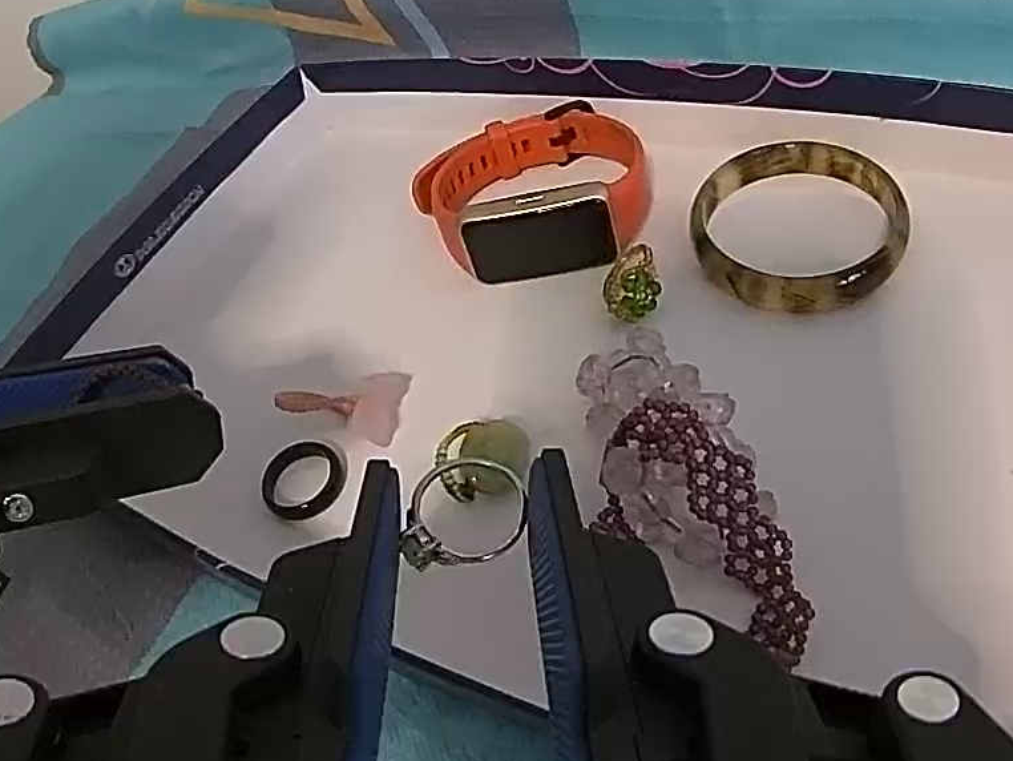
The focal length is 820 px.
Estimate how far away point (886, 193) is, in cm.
20.3
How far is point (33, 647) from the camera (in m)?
0.187
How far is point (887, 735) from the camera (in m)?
0.061
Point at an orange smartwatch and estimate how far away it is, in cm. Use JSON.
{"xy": [552, 232], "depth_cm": 21.9}
